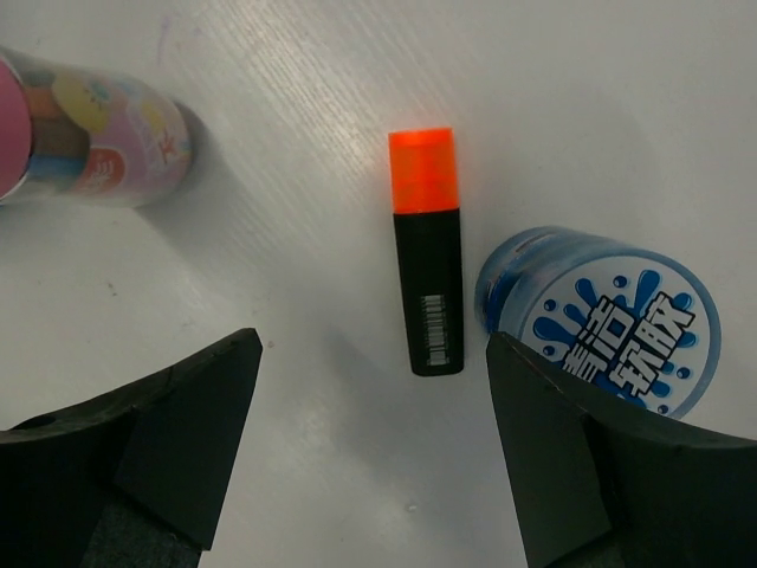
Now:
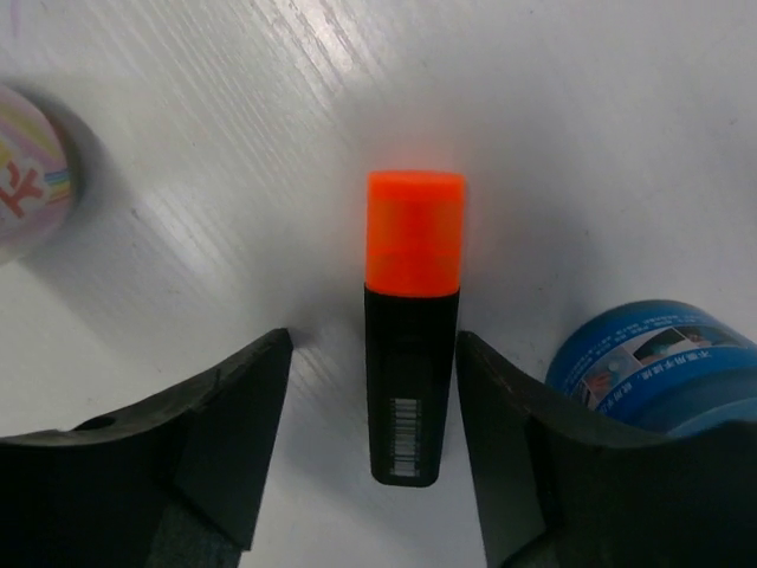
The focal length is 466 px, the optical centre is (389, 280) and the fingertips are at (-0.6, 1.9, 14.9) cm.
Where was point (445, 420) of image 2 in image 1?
[462, 307]
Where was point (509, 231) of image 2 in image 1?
[489, 167]
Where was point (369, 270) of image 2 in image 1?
[395, 199]
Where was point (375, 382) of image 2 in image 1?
[407, 287]
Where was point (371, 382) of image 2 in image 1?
[405, 287]
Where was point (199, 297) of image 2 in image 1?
[274, 234]
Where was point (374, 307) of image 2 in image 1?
[400, 224]
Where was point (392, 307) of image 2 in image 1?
[413, 221]
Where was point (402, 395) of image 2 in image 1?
[429, 292]
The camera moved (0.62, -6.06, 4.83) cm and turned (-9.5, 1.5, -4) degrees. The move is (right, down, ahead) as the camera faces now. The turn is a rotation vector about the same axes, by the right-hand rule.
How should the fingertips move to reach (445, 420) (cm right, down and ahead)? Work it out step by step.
Same point in image 1: (462, 307)
Lens distortion: small
Without the rotation = (462, 307) rotated by (9.5, -1.5, 4) degrees = (450, 234)
Disparity in y = 234 - 420 = -186 px
Pixels from centre = 234 - 280 = -46 px
Depth = (focal length * move down - pixels from centre * move ahead) / disparity = (466 * (-6.06) - (-46) * 4.83) / (-186) = (-2823.96 - (-222.18)) / (-186) = -2601.78 / (-186) = 14.0 cm
Right of the camera = (x - centre x) * depth / focal length = (445 - 389) * 14.0 / 466 = 1.7 cm
Down from the camera = (y - centre y) * depth / focal length = (420 - 280) * 14.0 / 466 = 4.2 cm
From the fingertips = (right, down, depth) - fingertips = (1.7, 4.2, 14.0) - (-0.6, 1.9, 14.9) = (2.3, 2.3, -0.9) cm
Between the fingers? maybe
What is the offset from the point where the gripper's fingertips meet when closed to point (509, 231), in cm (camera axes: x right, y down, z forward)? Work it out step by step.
Same point in image 1: (489, 167)
Lens distortion: small
Without the rotation = (489, 167) rotated by (9.5, -1.5, 4) degrees = (492, 89)
Disparity in y = 89 - 231 = -142 px
Pixels from centre = 89 - 280 = -191 px
Depth = (focal length * move down - pixels from centre * move ahead) / disparity = (466 * (-6.06) - (-191) * 4.83) / (-142) = (-2823.96 - (-922.53)) / (-142) = -1901.43 / (-142) = 13.4 cm
Right of the camera = (x - centre x) * depth / focal length = (509 - 389) * 13.4 / 466 = 3.5 cm
Down from the camera = (y - centre y) * depth / focal length = (231 - 280) * 13.4 / 466 = -1.4 cm
From the fingertips = (right, down, depth) - fingertips = (3.5, -1.4, 13.4) - (-0.6, 1.9, 14.9) = (4.1, -3.3, -1.5) cm
Between the fingers? no
